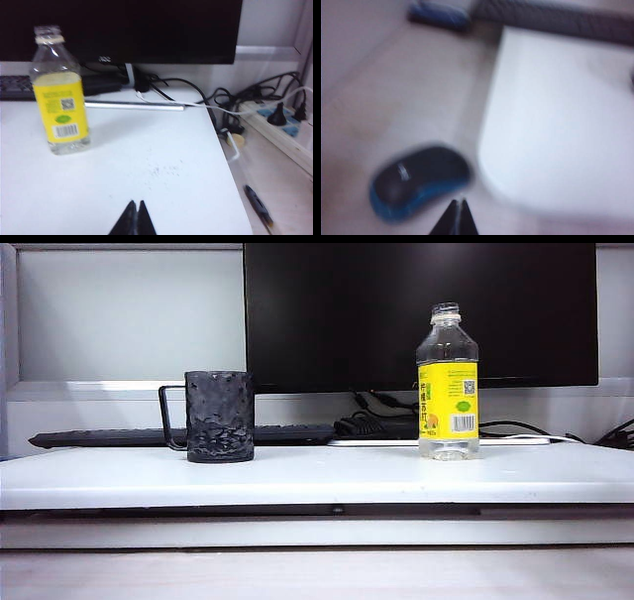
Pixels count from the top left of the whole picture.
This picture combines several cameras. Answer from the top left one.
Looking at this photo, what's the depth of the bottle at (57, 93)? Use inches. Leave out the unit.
11.1
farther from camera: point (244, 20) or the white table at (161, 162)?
point (244, 20)
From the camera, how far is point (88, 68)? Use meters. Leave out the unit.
0.567
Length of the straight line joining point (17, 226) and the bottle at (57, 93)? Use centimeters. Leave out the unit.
15.1
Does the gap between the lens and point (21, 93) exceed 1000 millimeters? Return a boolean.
False
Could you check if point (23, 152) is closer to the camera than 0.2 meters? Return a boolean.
False
